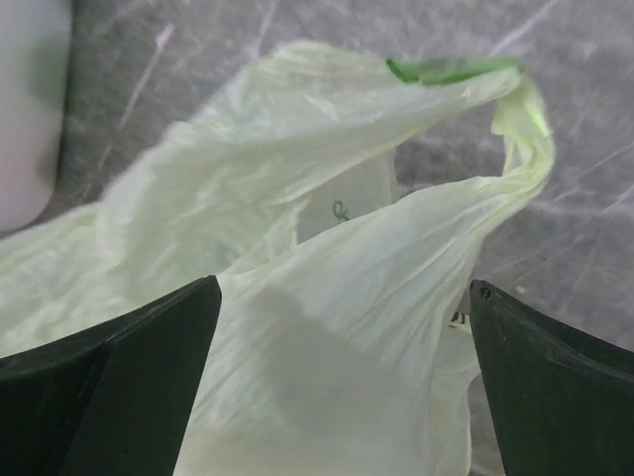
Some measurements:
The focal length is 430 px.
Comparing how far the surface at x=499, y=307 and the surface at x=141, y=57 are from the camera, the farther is the surface at x=141, y=57.
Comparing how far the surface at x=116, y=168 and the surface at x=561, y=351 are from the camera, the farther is the surface at x=116, y=168.
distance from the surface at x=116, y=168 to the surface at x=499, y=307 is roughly 36.3 cm
